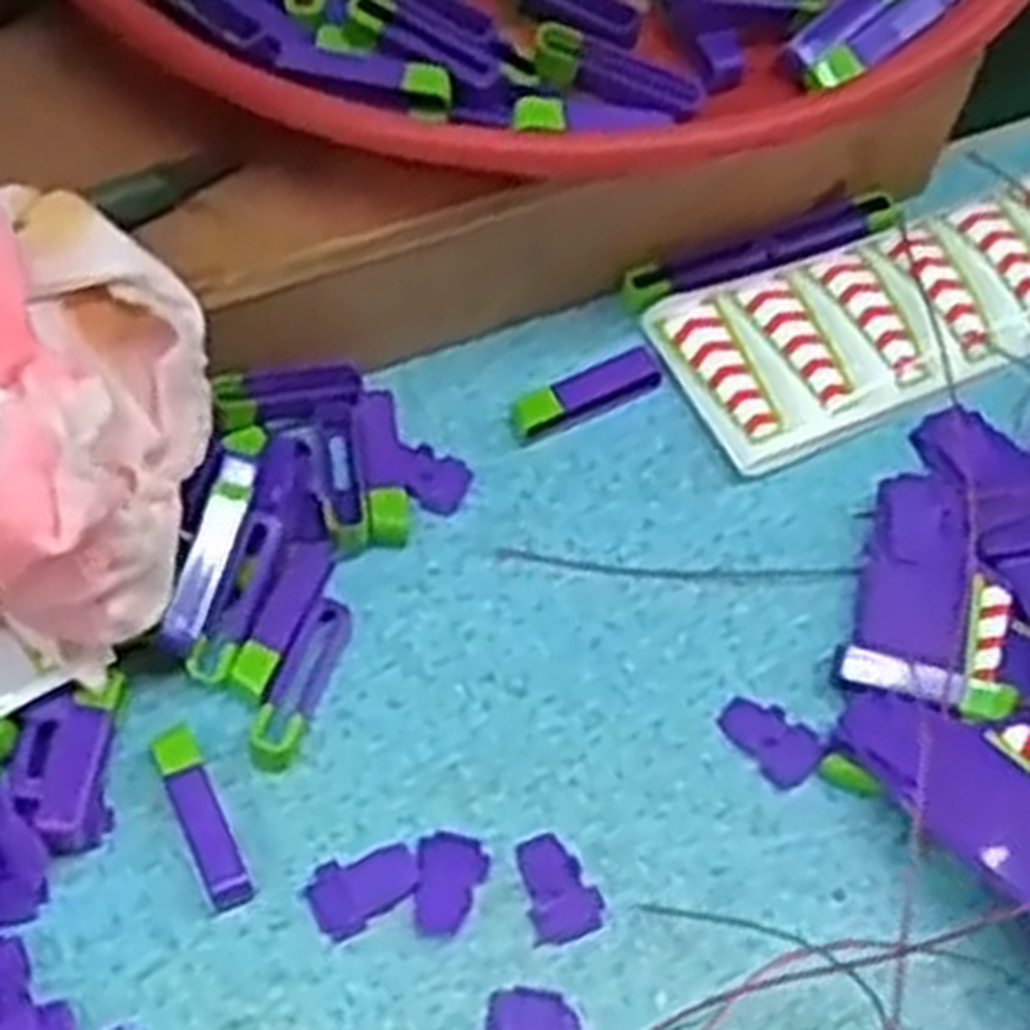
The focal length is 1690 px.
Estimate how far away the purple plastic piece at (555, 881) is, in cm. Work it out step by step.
Endpoints: (542, 833), (577, 939)
Physical span ≈ 2.7 cm
Span in pixels = √((577 - 542)² + (939 - 833)²) = 112 px
Distance = focal length × physical span / span in pixels = 1690 × 2.7 / 112 = 40.7 cm
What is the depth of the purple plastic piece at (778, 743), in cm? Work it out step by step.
Endpoints: (733, 699), (811, 776)
Physical span ≈ 2.8 cm
Span in pixels = √((811 - 733)² + (776 - 699)²) = 110 px
Distance = focal length × physical span / span in pixels = 1690 × 2.8 / 110 = 43.0 cm
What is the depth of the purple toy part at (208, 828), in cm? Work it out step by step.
Endpoints: (166, 729), (236, 906)
Physical span ≈ 4.6 cm
Span in pixels = √((236 - 166)² + (906 - 729)²) = 190 px
Distance = focal length × physical span / span in pixels = 1690 × 4.6 / 190 = 40.9 cm
